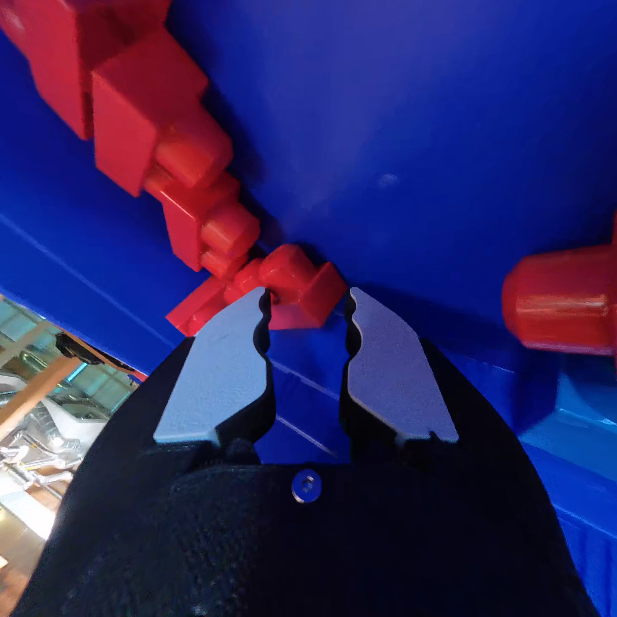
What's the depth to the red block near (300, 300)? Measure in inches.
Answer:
4.9 in
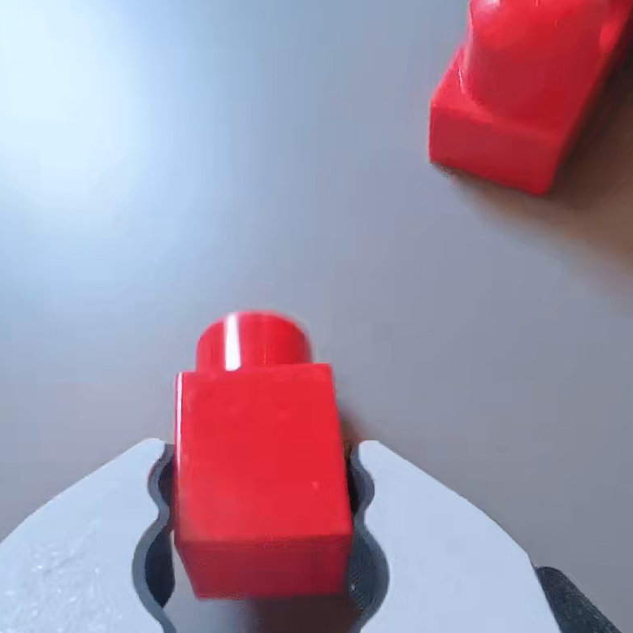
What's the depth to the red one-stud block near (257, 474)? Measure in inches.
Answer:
4.5 in
